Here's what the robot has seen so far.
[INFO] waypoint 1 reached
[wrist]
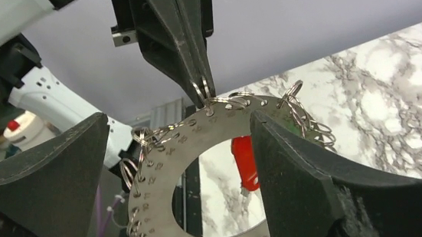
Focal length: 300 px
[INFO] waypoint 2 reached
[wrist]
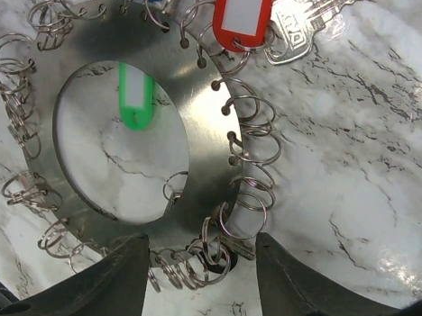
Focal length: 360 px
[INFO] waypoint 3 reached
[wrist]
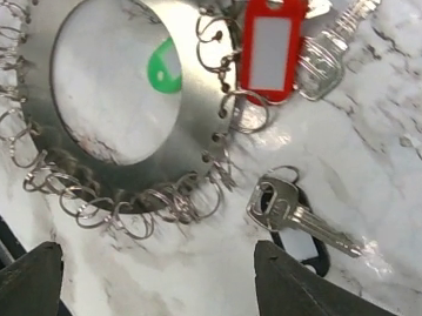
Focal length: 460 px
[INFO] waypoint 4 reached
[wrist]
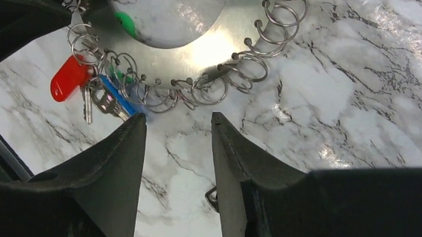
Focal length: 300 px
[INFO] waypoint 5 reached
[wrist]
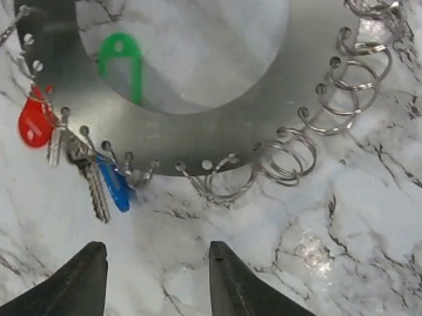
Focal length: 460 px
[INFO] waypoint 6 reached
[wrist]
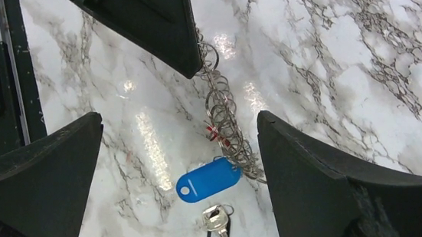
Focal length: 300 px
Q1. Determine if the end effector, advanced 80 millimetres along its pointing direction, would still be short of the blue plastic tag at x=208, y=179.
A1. No.

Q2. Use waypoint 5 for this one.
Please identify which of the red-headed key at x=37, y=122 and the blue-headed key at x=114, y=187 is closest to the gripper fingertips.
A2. closer: the blue-headed key

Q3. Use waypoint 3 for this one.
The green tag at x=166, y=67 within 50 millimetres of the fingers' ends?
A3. No.

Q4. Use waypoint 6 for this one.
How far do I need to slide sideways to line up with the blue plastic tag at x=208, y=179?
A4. For the blue plastic tag at x=208, y=179: 26 millimetres to the right.

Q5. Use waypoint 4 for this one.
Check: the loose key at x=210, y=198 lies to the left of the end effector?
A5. No.

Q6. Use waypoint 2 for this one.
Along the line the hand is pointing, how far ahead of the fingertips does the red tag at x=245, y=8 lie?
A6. Close to 68 millimetres.

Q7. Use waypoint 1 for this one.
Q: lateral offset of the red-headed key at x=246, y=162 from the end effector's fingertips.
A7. About 38 millimetres to the right.

